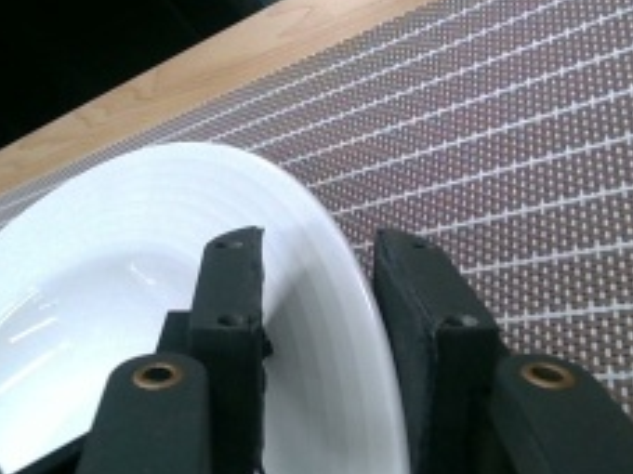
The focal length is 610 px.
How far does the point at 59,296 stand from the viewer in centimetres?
17.7

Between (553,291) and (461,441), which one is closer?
(461,441)

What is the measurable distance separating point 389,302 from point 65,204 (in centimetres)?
13.0

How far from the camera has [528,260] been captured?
0.413ft

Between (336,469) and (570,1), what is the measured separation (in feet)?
0.45

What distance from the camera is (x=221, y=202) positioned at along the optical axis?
131mm

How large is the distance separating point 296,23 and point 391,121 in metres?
0.09

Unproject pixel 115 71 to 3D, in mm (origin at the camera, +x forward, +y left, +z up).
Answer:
(1346, 457, 377)

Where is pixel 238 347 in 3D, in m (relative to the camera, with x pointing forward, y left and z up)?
(0.073, 0.010, -0.013)

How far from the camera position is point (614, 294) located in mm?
113

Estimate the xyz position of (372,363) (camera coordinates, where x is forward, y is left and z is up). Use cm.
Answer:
(8.0, -0.7, -1.7)

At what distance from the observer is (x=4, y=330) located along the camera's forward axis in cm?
18.1

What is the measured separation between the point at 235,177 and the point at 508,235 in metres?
0.06

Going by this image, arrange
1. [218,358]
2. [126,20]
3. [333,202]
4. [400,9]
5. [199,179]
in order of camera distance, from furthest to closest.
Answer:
[126,20] → [400,9] → [333,202] → [199,179] → [218,358]

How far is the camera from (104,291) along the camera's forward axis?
0.561 ft

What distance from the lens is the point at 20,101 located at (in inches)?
51.61

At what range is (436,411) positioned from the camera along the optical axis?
7.5 centimetres

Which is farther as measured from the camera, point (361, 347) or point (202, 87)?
point (202, 87)

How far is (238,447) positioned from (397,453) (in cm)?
2.0

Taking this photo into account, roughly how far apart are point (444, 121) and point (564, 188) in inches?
1.63

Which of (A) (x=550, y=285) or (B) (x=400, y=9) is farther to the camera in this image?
(B) (x=400, y=9)

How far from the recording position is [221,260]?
0.296 feet

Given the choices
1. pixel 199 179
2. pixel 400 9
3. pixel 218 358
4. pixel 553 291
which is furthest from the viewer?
pixel 400 9
